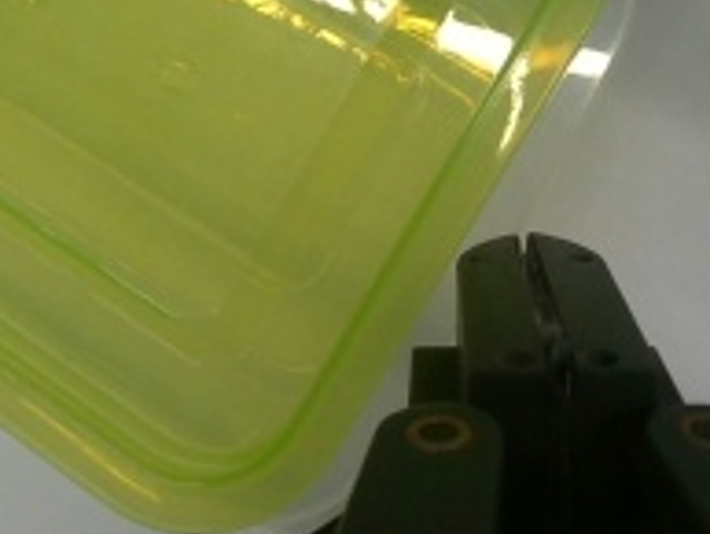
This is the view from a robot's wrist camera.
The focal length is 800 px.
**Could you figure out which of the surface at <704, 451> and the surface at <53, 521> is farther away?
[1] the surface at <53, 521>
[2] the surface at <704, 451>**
[1] the surface at <53, 521>

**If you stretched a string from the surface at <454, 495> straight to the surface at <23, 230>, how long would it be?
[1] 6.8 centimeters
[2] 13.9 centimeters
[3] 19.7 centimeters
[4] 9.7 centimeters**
[2] 13.9 centimeters

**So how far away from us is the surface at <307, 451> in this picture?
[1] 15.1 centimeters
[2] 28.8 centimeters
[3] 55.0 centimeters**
[1] 15.1 centimeters

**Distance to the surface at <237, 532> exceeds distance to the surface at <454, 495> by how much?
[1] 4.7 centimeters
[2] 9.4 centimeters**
[2] 9.4 centimeters

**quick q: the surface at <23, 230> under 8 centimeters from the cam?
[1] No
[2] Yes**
[1] No

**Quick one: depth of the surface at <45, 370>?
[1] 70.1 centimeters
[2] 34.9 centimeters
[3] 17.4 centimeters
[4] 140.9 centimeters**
[3] 17.4 centimeters

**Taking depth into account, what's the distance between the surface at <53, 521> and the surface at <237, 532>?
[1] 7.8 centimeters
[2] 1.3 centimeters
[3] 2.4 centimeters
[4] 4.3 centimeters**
[4] 4.3 centimeters

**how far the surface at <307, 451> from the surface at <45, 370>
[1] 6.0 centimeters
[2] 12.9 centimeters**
[1] 6.0 centimeters

